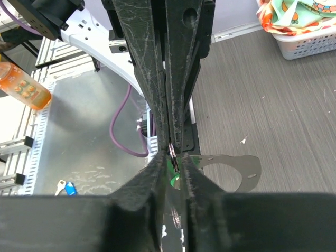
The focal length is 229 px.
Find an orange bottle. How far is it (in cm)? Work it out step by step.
Location: (16, 82)
Edges: (5, 92), (21, 69)
Span in the image = sqrt((21 - 5)**2 + (92 - 69)**2) = 28 px
Actual span ~ 7.7 cm
Depth = focal length * actual span / span in the image = 229 * 7.7 / 28 = 63.0 cm
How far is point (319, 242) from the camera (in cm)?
3.1
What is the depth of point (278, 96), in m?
0.532
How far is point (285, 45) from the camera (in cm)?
50.4
